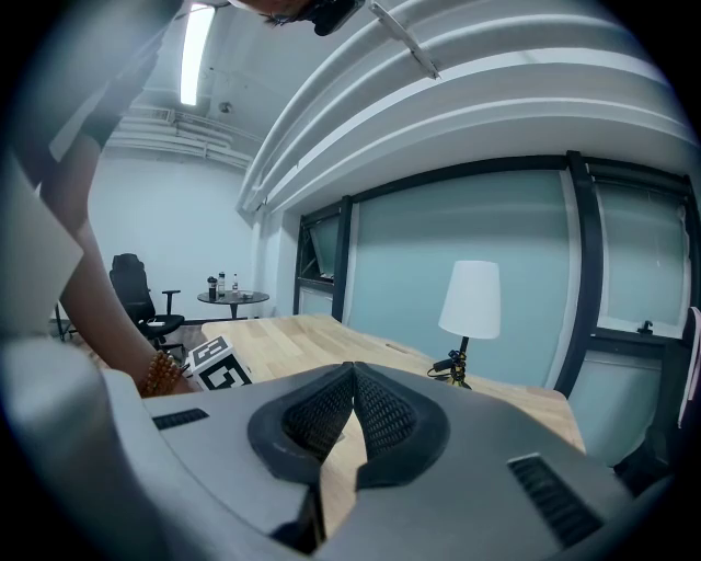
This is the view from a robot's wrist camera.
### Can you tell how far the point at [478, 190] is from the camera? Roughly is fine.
76 cm.

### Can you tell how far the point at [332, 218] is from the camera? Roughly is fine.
178 cm.

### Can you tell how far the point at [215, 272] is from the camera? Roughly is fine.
219 cm.

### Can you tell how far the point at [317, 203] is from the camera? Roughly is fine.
169 cm.

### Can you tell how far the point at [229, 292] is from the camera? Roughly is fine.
180 cm.

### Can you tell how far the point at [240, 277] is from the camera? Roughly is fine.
247 cm.

